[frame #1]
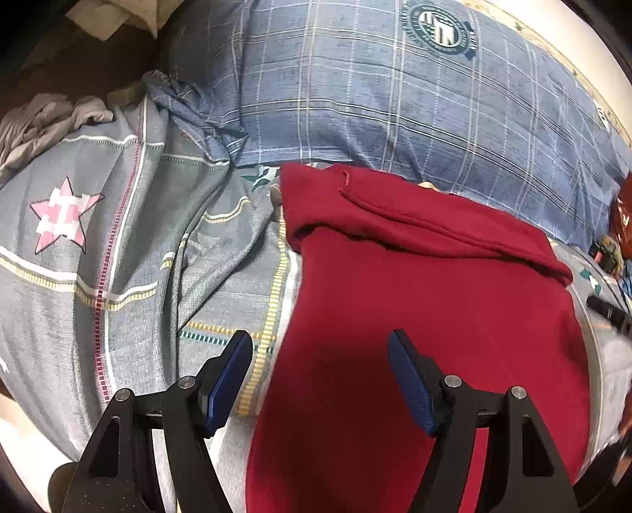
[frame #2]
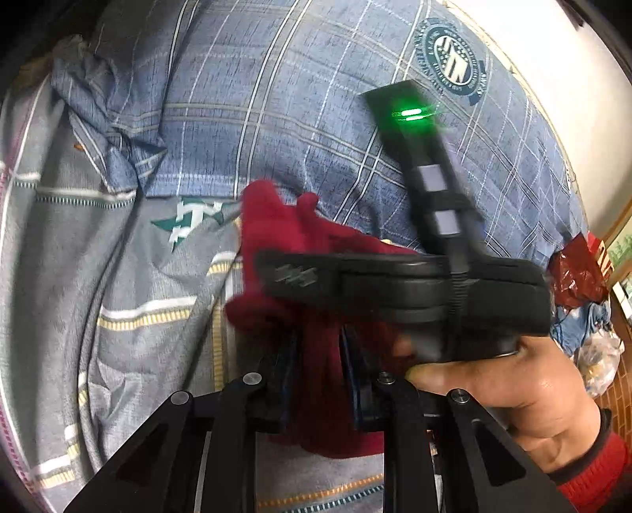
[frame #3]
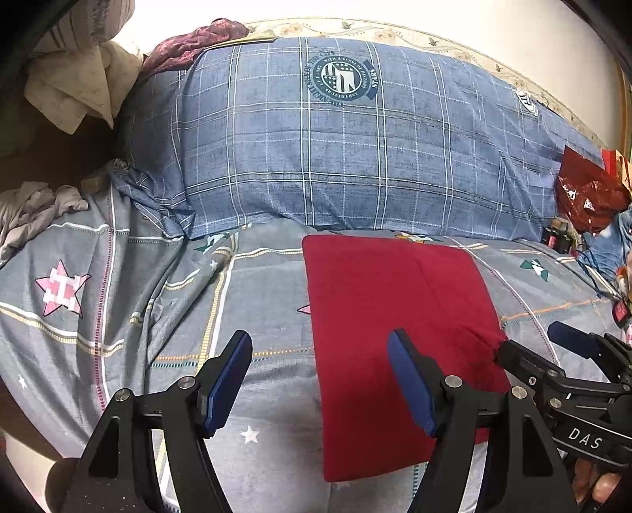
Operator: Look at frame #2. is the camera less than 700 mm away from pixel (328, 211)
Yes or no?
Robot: Yes.
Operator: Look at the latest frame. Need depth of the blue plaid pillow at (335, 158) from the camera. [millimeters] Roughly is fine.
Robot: Roughly 442 mm.
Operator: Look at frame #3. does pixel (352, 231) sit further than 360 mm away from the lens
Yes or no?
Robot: Yes.
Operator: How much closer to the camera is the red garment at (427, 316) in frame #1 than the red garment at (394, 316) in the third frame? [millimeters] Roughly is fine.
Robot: 35 mm.
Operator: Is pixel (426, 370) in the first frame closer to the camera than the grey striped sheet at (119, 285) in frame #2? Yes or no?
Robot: Yes.
